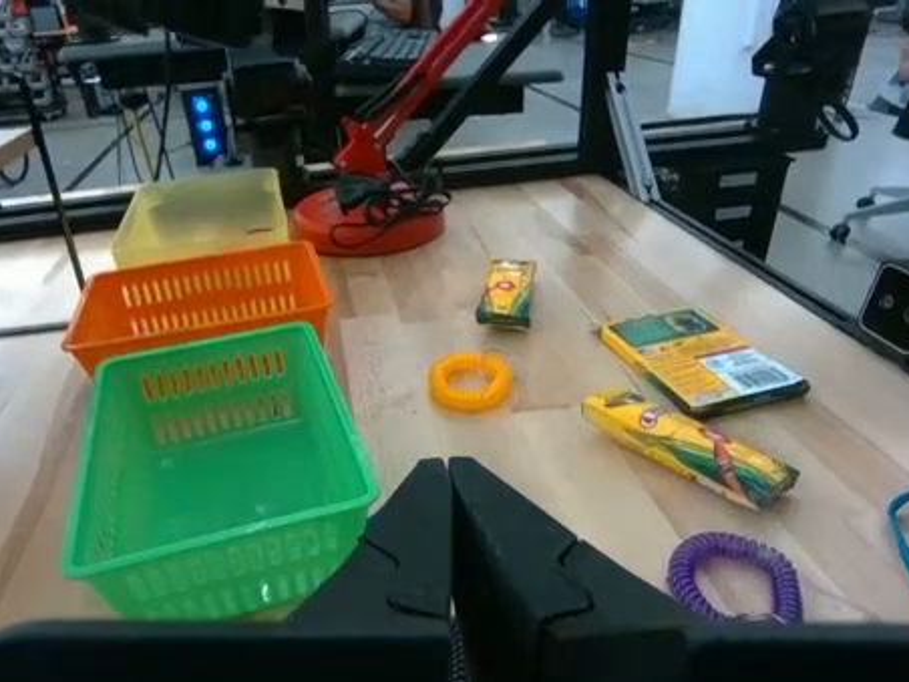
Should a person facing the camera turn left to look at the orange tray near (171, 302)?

No

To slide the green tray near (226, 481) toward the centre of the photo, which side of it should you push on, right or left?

Left

